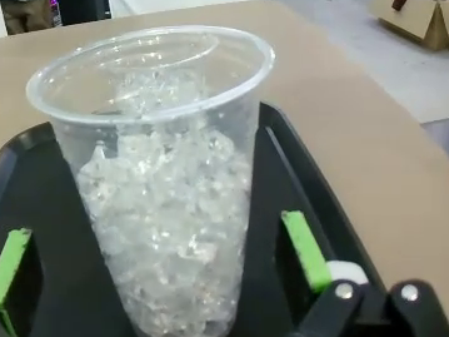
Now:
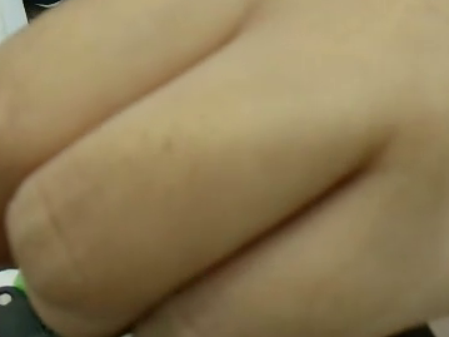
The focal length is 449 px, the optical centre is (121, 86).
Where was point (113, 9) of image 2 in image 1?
out of view
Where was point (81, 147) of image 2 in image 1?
out of view
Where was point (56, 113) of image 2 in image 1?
out of view
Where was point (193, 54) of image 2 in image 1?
out of view
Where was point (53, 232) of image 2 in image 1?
out of view
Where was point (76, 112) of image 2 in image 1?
out of view
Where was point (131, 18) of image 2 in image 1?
out of view
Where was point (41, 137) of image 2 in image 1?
out of view
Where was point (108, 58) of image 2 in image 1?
out of view
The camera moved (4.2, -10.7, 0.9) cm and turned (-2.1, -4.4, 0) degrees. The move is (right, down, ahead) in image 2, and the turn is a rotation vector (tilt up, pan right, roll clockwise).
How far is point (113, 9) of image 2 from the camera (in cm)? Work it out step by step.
Match in image 1: out of view, so can't triangulate
Depth ≈ 6.0 cm
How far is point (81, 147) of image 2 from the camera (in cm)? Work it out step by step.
Match in image 1: out of view, so can't triangulate
Depth ≈ 5.8 cm
